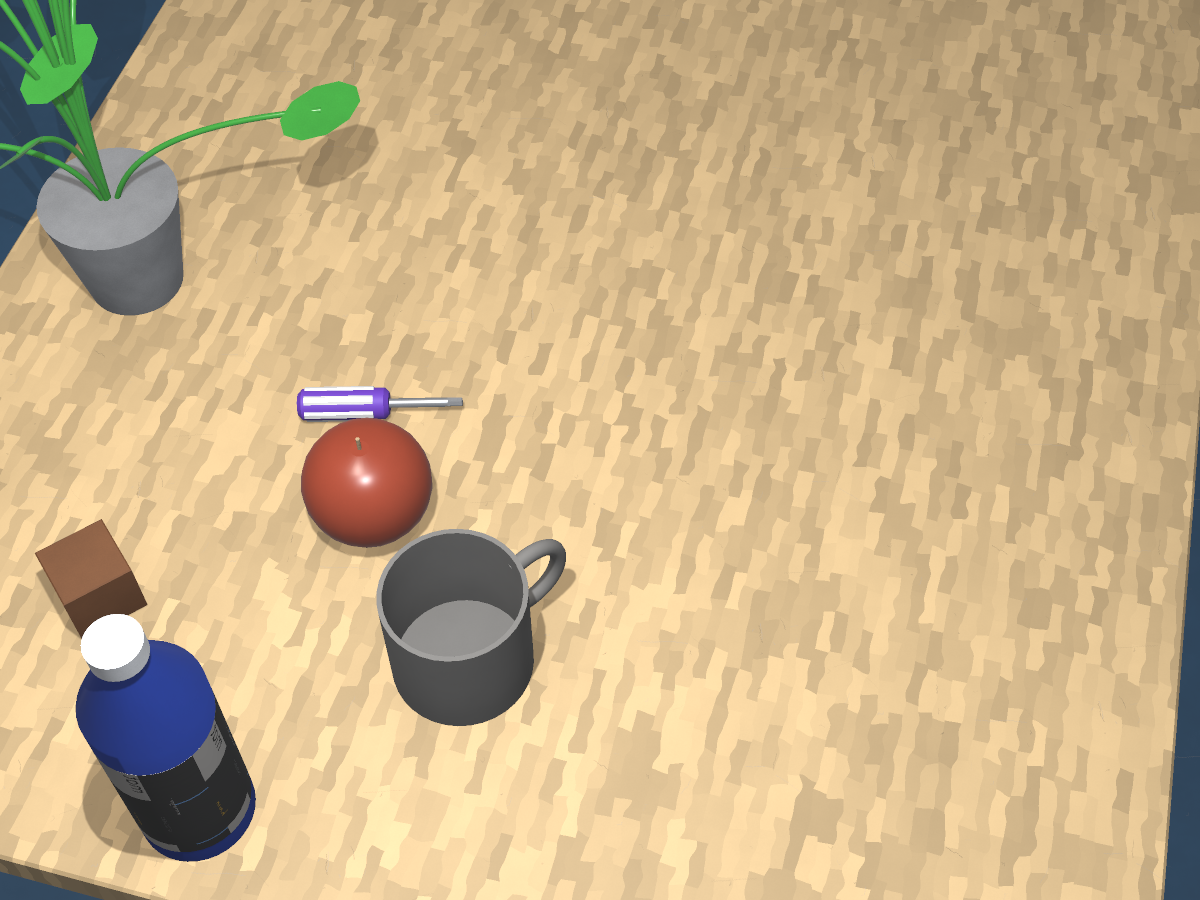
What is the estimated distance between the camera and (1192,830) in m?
1.62

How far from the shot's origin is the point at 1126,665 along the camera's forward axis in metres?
1.01

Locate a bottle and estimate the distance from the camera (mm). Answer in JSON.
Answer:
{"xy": [163, 741], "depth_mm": 828}

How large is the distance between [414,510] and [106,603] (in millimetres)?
195

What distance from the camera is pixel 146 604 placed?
1037mm

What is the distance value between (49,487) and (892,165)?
650 mm

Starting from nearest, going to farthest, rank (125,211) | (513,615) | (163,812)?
(163,812)
(513,615)
(125,211)

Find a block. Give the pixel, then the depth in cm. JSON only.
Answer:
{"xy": [91, 576], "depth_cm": 99.9}

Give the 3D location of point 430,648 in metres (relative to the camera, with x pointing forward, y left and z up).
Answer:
(1.016, 0.104, -0.122)

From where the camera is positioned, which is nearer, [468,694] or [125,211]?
[468,694]

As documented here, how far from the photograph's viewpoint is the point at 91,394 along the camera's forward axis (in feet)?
3.71

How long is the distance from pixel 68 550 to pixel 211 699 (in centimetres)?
20.8

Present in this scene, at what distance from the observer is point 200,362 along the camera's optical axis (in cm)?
114.8

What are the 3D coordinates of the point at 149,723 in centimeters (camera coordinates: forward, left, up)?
(82.0, 22.3, -13.5)

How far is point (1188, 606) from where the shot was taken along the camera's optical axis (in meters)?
1.76

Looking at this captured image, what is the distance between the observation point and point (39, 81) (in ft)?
3.34

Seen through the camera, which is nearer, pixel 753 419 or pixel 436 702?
pixel 436 702

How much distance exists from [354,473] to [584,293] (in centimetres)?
25.6

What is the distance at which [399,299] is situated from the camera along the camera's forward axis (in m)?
1.18
